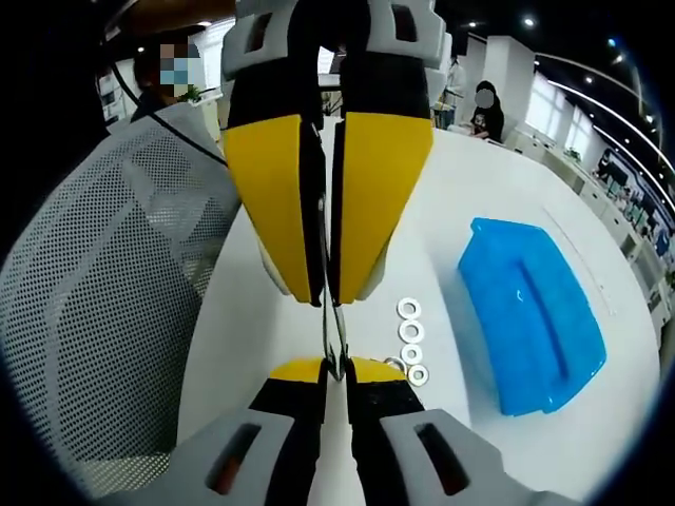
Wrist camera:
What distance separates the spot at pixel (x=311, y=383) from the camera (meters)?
0.079
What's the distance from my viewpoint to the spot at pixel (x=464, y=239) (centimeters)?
22.8
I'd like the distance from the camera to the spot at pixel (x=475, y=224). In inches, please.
6.5
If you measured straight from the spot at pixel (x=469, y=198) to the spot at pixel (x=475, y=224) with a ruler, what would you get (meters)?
0.173
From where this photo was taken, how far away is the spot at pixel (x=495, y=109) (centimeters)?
138.8
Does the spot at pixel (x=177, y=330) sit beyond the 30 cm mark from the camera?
No
